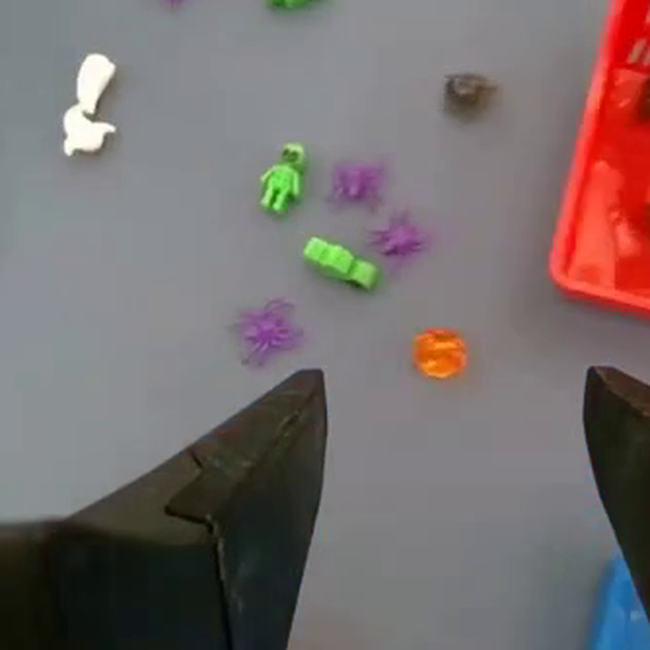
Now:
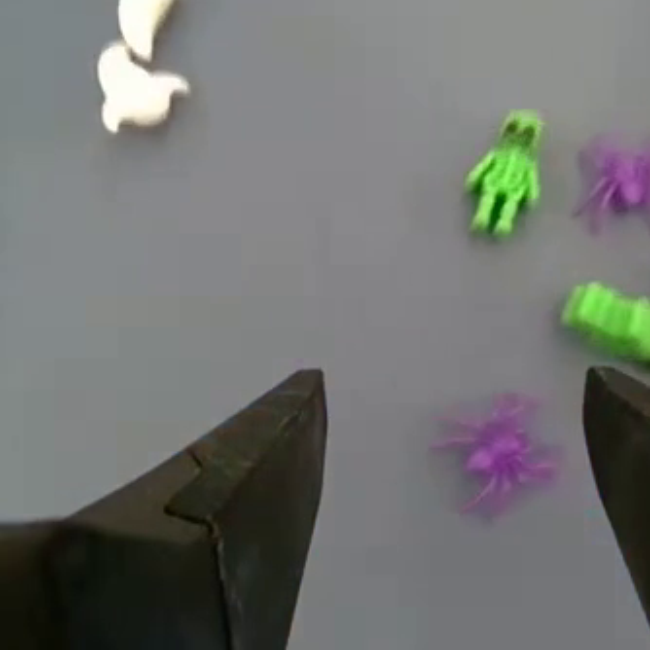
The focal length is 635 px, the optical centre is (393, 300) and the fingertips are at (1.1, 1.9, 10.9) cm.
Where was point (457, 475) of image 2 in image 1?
[238, 340]
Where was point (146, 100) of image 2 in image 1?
[90, 137]
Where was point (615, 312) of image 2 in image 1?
[325, 251]
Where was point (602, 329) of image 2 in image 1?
[318, 262]
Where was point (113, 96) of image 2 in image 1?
[71, 135]
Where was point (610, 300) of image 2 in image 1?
[324, 246]
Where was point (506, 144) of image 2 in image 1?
[282, 162]
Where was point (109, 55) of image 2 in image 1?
[71, 112]
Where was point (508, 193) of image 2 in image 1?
[281, 189]
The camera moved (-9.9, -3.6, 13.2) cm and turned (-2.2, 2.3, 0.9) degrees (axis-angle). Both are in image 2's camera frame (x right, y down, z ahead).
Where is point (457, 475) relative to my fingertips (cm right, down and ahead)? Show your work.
In image 1: (238, 340)
Lens distortion: small
Corrected for the turn = (238, 340) rotated by (2.2, -2.3, -0.9) degrees = (211, 319)
Shift in x = 211 - 457 = -246 px
Pixels from centre = 211 - 393 = -182 px
Depth = (focal length * move right - pixels from centre * move ahead) / shift = (635 * (-9.9) - (-182) * 13.2) / (-246) = (-6286.5 - (-2402.4)) / (-246) = -3884.1 / (-246) = 15.8 cm
Right of the camera = (x - centre x) * depth / focal length = (457 - 393) * 15.8 / 635 = 1.6 cm
Down from the camera = (y - centre y) * depth / focal length = (475 - 300) * 15.8 / 635 = 4.4 cm
Offset = (right, down, depth) - fingertips = (1.6, 4.4, 15.8) - (1.1, 1.9, 10.9) = (0.5, 2.5, 4.9) cm
Would the fingertips close on that exact spot? no
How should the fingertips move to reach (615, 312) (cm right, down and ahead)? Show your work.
In image 1: (325, 251)
Lens distortion: small
Corrected for the turn = (325, 251) rotated by (2.2, -2.3, -0.9) degrees = (298, 227)
Shift in x = 298 - 615 = -317 px
Pixels from centre = 298 - 393 = -95 px
Depth = (focal length * move right - pixels from centre * move ahead) / shift = (635 * (-9.9) - (-95) * 13.2) / (-317) = (-6286.5 - (-1254)) / (-317) = -5032.5 / (-317) = 15.9 cm
Right of the camera = (x - centre x) * depth / focal length = (615 - 393) * 15.9 / 635 = 5.6 cm
Down from the camera = (y - centre y) * depth / focal length = (312 - 300) * 15.9 / 635 = 0.3 cm
Offset = (right, down, depth) - fingertips = (5.6, 0.3, 15.9) - (1.1, 1.9, 10.9) = (4.5, -1.6, 5.0) cm
Would the fingertips close on that exact spot? no
